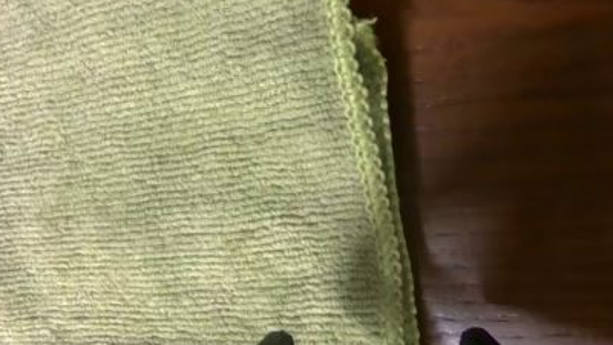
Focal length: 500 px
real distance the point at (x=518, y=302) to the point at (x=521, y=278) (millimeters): 6
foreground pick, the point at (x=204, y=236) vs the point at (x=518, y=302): point at (x=518, y=302)
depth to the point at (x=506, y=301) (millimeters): 103
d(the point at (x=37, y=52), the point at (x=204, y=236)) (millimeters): 73
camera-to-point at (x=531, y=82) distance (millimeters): 96
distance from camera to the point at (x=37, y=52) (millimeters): 150
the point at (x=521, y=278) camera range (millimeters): 101
